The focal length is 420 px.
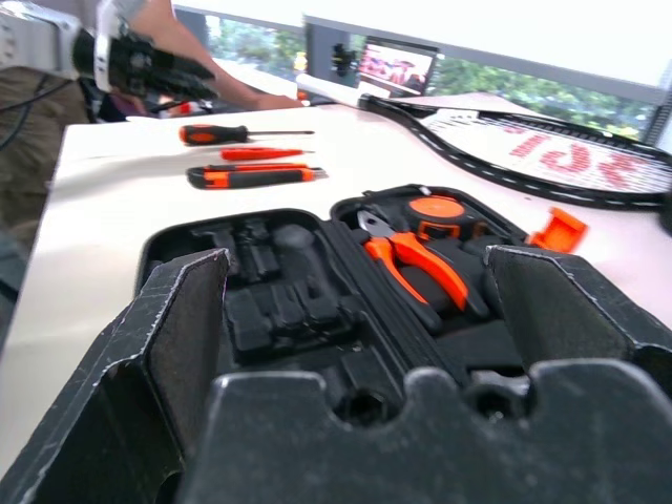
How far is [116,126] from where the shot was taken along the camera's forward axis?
63.8cm

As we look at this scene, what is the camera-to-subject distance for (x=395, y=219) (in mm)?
364

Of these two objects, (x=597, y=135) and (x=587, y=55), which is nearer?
(x=597, y=135)

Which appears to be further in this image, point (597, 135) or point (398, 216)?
point (597, 135)

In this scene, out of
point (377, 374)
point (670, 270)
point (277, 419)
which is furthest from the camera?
point (670, 270)

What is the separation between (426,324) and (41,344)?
244 mm

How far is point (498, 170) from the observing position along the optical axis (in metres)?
0.488

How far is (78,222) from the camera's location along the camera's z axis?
1.277 feet

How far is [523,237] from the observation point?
12.70 inches

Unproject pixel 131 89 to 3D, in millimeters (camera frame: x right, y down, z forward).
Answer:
(-220, -177, 456)

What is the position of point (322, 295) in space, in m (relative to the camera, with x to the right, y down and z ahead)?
(-0.005, 0.030, 0.276)

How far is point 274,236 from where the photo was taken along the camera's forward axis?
0.342m

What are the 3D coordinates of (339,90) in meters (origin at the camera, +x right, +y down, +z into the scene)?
(0.017, -0.282, 0.734)

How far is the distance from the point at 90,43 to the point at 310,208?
0.282 m

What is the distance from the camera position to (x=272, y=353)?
0.246m

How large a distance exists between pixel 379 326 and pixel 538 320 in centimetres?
17.3

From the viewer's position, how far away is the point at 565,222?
0.996 ft

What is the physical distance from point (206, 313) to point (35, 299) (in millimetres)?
289

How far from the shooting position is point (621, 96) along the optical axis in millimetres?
716

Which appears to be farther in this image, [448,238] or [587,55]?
[587,55]

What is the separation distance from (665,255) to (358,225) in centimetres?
28.8

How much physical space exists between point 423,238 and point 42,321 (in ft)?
0.937

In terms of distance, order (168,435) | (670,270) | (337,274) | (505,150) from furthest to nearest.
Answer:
(505,150)
(670,270)
(337,274)
(168,435)
